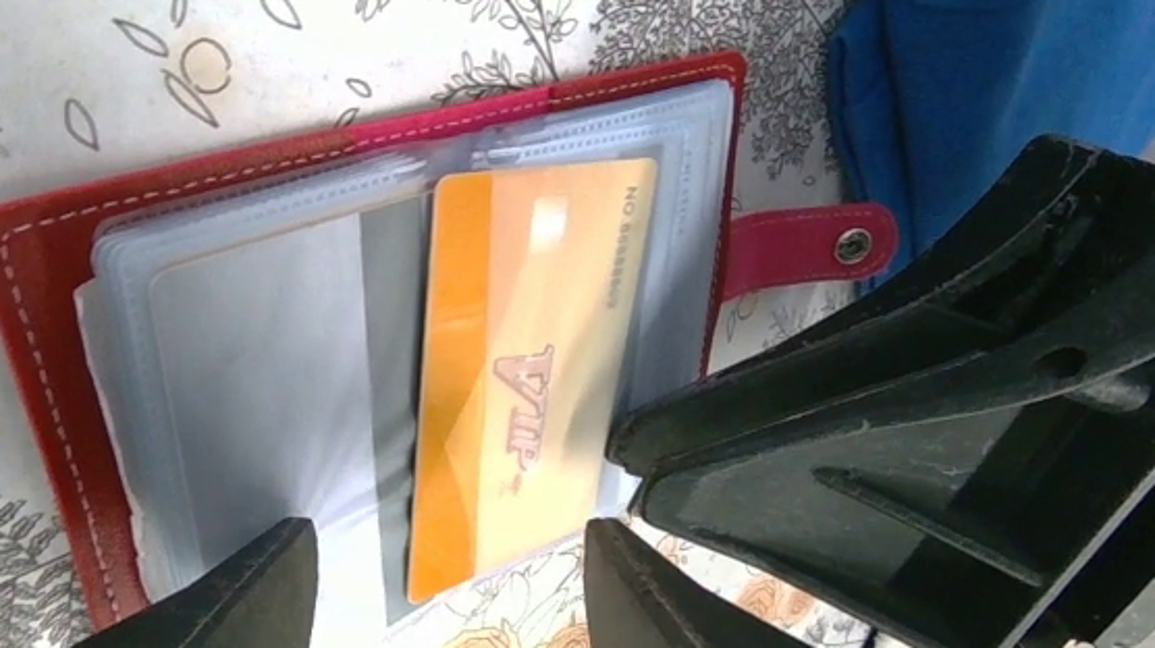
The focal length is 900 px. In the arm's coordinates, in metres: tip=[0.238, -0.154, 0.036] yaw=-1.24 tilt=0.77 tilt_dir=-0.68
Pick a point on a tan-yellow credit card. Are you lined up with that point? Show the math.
Tan-yellow credit card: at (539, 227)
Spot straight below the gripper: (376, 472)
Offset right in the picture: about 0.034 m
Offset up in the picture: about 0.041 m
Picture right, in the arm's axes = (cos(yaw), sin(yaw)) = (cos(-1.24), sin(-1.24)) = (0.325, -0.946)
Picture up, in the arm's axes = (-sin(yaw), cos(yaw)) = (0.946, 0.325)
Move = offset right * picture right + offset up * picture up = 0.034 * (0.325, -0.946) + 0.041 * (0.946, 0.325) = (0.050, -0.019) m
Goal = tip + move = (0.238, -0.154) + (0.050, -0.019) = (0.288, -0.173) m
Distance to move = sqrt(0.050^2 + (-0.019)^2) = 0.053 m
Lined up (within 0.02 m)? 0.053 >= 0.02, so no
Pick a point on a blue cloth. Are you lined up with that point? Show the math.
Blue cloth: at (1010, 40)
Spot straight below the gripper: (376, 472)
Offset right in the picture: about 0.166 m
Offset up in the picture: about 0.067 m
Picture right, in the arm's axes = (cos(yaw), sin(yaw)) = (cos(-1.24), sin(-1.24)) = (0.325, -0.946)
Picture up, in the arm's axes = (-sin(yaw), cos(yaw)) = (0.946, 0.325)
Move = offset right * picture right + offset up * picture up = 0.166 * (0.325, -0.946) + 0.067 * (0.946, 0.325) = (0.117, -0.135) m
Goal = tip + move = (0.238, -0.154) + (0.117, -0.135) = (0.355, -0.289) m
Distance to move = sqrt(0.117^2 + (-0.135)^2) = 0.179 m
Lined up (within 0.02 m)? 0.179 >= 0.02, so no
